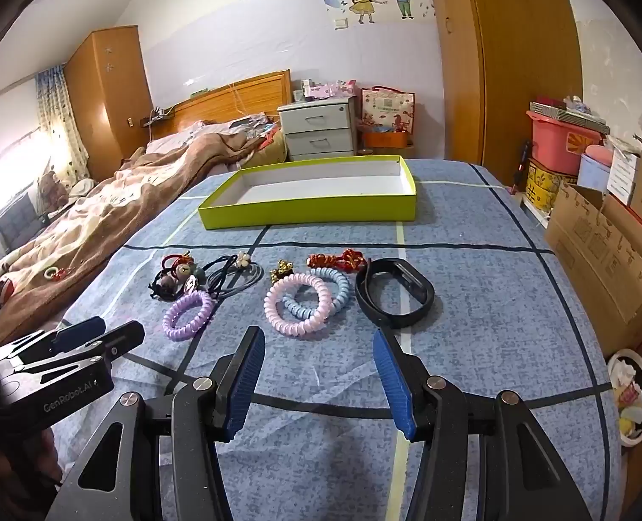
> Find the distance between the spot at 522,243 and the spot at 310,100. Answer in mm. Return JSON.
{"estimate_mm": 1470}
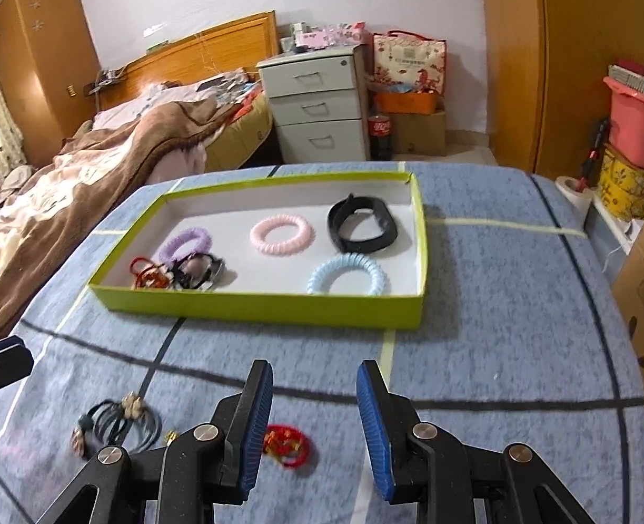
> Find the distance between the spot at 140,360 and the spot at 269,443. Answer in mm. Return JSON.
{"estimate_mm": 125}
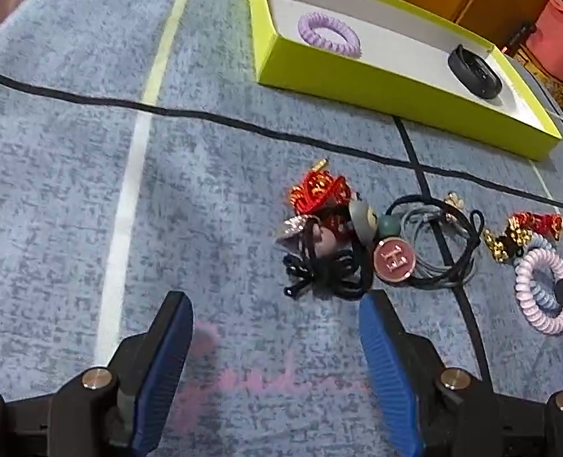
> Find the distance between the spot at 429,426 and the spot at 427,19. Answer in mm. Return JSON.
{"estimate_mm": 381}
